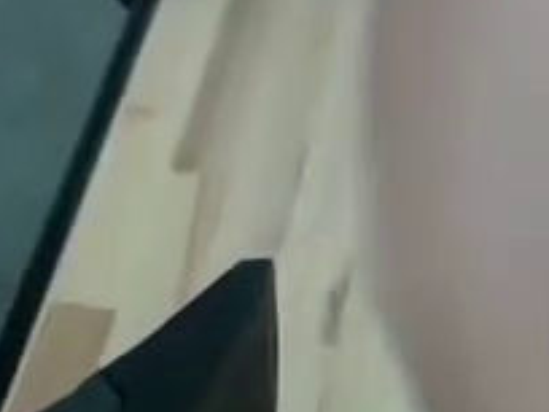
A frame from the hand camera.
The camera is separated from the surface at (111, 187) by 55.4 cm.
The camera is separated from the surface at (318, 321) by 47.6 cm.
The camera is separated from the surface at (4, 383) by 51.9 cm.
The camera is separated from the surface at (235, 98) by 55.6 cm.
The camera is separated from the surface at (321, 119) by 53.0 cm.
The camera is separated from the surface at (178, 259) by 51.7 cm.
